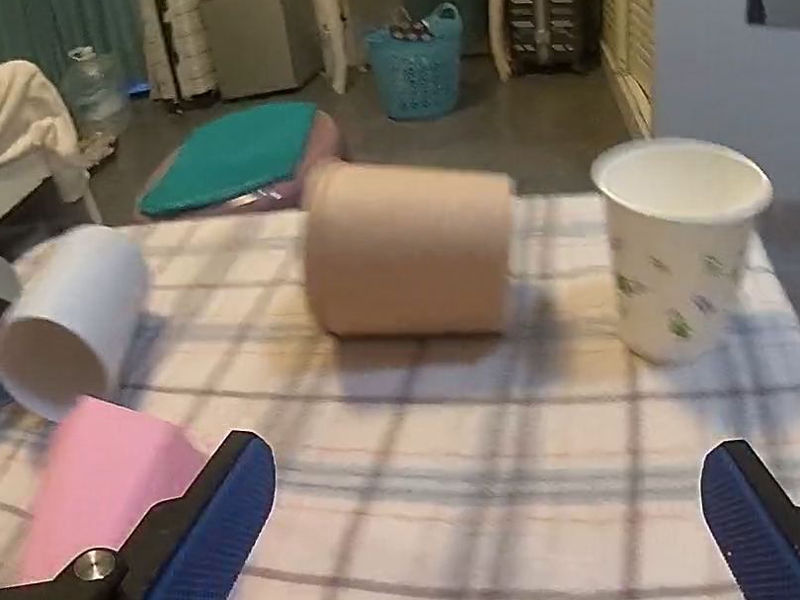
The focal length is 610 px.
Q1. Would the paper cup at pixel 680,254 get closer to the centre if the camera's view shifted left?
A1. no

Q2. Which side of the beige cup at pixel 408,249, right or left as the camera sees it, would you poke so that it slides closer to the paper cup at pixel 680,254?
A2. left

